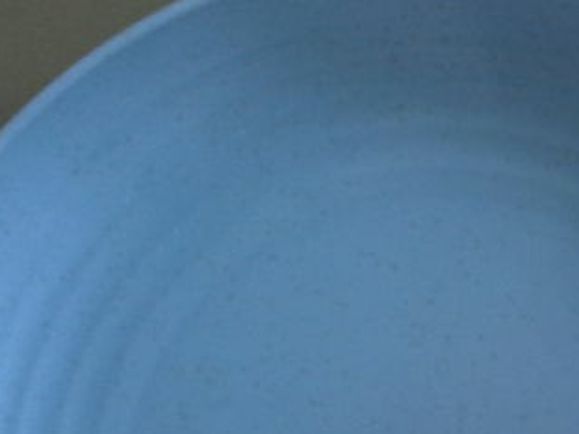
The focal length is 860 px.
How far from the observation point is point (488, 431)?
0.173m

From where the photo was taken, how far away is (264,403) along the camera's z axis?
18.3 centimetres

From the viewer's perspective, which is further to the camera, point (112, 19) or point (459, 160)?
point (112, 19)

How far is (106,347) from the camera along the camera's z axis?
0.184 m

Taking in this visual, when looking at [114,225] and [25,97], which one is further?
[25,97]

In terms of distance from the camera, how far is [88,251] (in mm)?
179

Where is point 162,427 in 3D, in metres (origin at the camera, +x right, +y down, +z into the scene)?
(-0.026, 0.044, 0.186)

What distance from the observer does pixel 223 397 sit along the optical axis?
185mm

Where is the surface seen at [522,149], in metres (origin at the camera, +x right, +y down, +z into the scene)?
(0.048, -0.014, 0.172)

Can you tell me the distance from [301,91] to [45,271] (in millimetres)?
62

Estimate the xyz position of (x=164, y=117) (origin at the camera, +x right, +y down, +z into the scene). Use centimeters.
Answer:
(-2.4, -2.0, 17.2)

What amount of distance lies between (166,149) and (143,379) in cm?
4.9

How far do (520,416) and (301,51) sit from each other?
0.281 feet

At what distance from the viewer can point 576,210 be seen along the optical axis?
0.562ft

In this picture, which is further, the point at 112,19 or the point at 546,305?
the point at 112,19

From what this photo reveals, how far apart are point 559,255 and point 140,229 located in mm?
86

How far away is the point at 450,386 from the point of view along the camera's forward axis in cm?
17.5

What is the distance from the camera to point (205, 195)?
18.0 cm

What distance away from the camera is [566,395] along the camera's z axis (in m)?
0.171

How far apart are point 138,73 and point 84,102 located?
1.2cm

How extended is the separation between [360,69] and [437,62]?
15 millimetres
